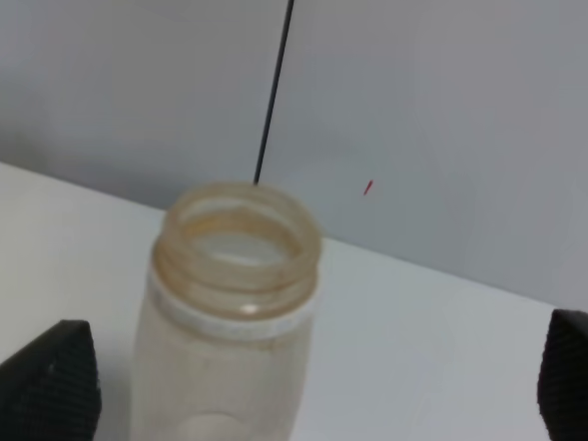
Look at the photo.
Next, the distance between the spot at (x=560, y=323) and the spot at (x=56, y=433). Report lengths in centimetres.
9.2 cm.
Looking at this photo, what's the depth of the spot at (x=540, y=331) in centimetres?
47.5 cm.
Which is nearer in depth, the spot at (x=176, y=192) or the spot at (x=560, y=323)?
The spot at (x=560, y=323).
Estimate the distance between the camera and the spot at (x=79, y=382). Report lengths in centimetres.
11.0 cm.
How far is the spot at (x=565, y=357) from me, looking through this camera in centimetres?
11.1 cm.
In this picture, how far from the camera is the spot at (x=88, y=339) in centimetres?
11.4 cm.
